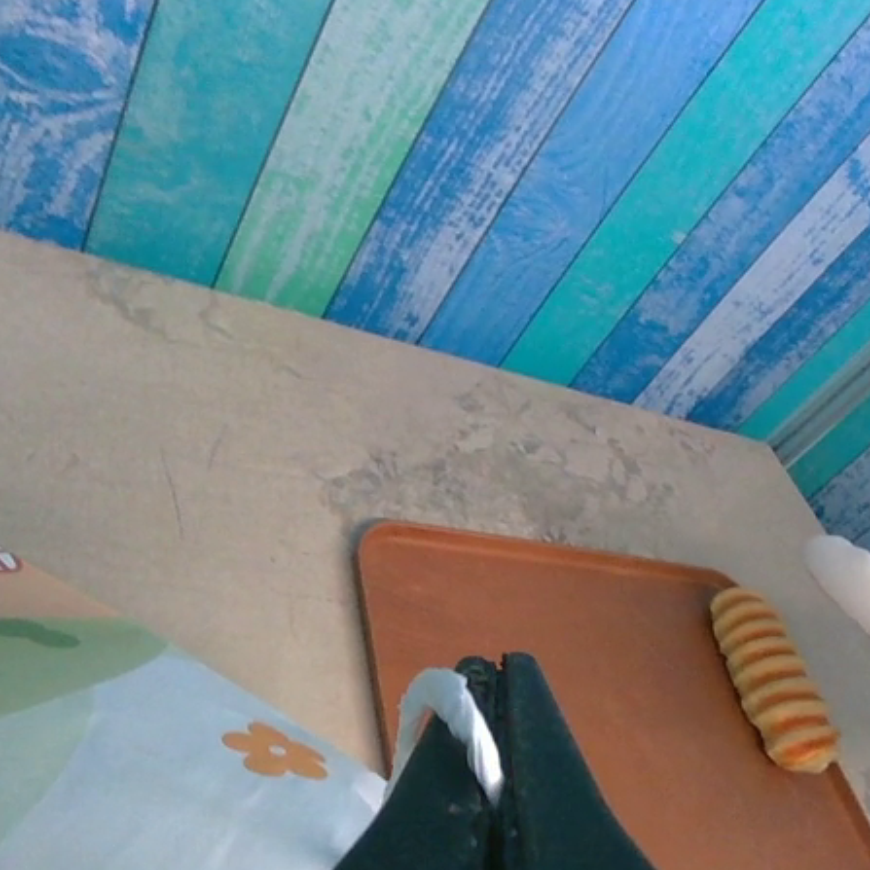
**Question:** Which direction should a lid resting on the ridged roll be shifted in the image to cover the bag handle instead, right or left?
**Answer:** left

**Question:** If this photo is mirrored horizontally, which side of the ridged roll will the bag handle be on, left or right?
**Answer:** right

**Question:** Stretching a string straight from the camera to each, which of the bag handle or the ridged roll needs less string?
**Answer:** the bag handle

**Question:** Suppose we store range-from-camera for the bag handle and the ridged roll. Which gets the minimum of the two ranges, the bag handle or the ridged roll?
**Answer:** the bag handle

